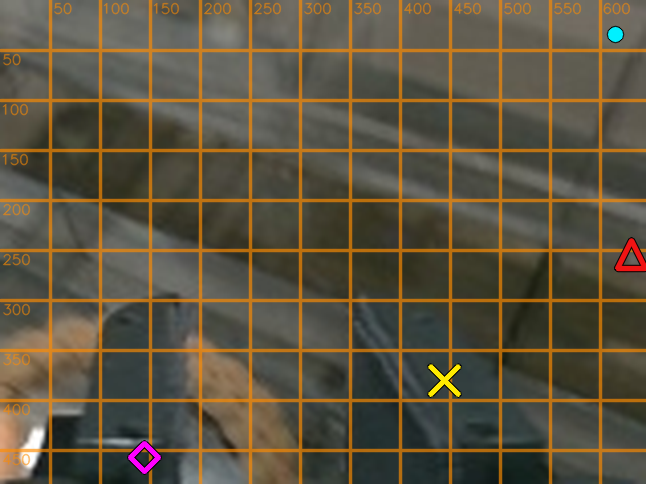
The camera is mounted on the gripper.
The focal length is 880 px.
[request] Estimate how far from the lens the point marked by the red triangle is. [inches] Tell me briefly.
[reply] 4.4 inches or so.
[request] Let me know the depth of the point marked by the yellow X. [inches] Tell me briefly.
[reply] Somewhere near 3.3 inches.
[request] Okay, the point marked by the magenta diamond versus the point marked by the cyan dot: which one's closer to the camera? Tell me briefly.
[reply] The point marked by the magenta diamond.
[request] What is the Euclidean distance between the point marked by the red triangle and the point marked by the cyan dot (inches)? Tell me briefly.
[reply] Roughly 6.9 inches.
